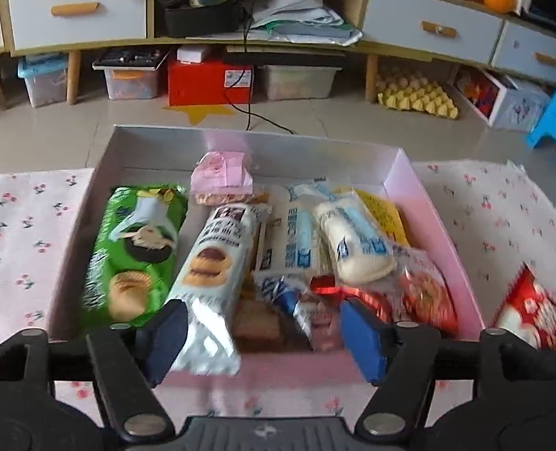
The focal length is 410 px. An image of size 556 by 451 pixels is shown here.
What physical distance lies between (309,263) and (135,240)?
10.9 centimetres

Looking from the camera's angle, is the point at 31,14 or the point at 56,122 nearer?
the point at 31,14

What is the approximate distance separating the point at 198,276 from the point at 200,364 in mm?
47

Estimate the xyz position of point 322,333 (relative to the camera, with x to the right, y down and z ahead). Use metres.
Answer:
(0.023, 0.056, 0.205)

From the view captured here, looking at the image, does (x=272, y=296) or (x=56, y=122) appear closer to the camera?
(x=272, y=296)

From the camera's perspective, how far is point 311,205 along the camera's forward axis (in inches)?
11.47

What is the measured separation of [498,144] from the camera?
1142 mm

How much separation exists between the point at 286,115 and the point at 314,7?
0.990 ft

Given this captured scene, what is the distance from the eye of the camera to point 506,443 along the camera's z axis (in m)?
0.051

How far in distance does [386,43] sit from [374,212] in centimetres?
87.2

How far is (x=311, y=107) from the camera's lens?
3.588 feet

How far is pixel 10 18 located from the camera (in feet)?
2.397

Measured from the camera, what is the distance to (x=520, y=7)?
0.914m

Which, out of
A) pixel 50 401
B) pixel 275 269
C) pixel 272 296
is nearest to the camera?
pixel 50 401

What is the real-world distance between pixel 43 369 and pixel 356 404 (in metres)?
0.191

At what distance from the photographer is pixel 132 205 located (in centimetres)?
23.7

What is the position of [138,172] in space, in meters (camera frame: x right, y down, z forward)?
(-0.115, -0.044, 0.320)

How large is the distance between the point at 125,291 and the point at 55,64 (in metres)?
0.970

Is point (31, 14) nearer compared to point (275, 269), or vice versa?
point (275, 269)

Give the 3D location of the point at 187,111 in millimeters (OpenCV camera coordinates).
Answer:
(-235, -295, 1001)

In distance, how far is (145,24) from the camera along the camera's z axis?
84.4cm

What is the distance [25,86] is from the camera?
0.967 metres

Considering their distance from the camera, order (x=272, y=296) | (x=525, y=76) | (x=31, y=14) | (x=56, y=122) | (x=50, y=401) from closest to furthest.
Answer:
1. (x=50, y=401)
2. (x=272, y=296)
3. (x=31, y=14)
4. (x=56, y=122)
5. (x=525, y=76)
